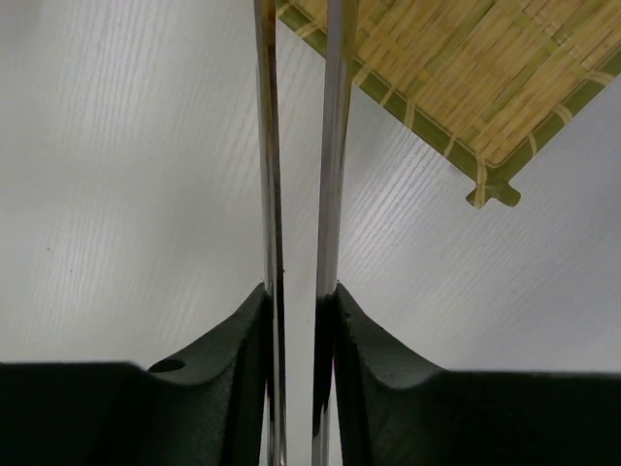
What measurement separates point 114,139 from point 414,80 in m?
0.172

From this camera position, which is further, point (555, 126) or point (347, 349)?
point (555, 126)

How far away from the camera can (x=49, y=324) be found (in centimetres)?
30.8

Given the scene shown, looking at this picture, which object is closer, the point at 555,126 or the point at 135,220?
the point at 555,126

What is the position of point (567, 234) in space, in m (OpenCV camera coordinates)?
(0.142, -0.001, 0.208)

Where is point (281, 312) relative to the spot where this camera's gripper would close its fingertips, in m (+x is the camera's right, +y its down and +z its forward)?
(-0.016, 0.032, 0.116)

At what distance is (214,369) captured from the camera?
0.225ft

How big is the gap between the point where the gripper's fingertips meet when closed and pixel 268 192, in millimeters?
90

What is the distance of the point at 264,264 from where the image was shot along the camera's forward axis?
0.248 metres

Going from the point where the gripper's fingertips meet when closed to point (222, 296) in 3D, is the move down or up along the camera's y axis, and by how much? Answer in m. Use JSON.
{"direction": "down", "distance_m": 0.022}

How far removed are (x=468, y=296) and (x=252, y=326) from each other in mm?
179

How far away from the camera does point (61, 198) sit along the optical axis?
0.816ft

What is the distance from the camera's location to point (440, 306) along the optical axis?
242 millimetres

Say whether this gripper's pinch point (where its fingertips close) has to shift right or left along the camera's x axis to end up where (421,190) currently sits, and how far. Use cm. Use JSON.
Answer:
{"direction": "right", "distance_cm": 6.5}

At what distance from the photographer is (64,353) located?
0.322 m

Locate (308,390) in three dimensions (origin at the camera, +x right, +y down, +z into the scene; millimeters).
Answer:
(-2, 121, 298)

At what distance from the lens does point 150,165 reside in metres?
0.227

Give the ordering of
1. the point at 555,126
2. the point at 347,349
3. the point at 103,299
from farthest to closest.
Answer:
the point at 103,299, the point at 555,126, the point at 347,349

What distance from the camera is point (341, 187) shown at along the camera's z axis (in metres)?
0.215

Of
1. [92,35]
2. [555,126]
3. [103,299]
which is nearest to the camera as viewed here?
[555,126]

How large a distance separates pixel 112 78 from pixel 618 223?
28.5 cm

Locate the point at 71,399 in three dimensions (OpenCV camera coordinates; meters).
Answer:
(-0.020, 0.014, 0.032)

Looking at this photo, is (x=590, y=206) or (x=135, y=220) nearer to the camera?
(x=590, y=206)

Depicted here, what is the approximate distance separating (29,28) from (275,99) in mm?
138

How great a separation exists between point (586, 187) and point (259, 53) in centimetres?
18.1

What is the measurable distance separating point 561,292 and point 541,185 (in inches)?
2.82

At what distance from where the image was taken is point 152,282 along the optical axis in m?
0.270
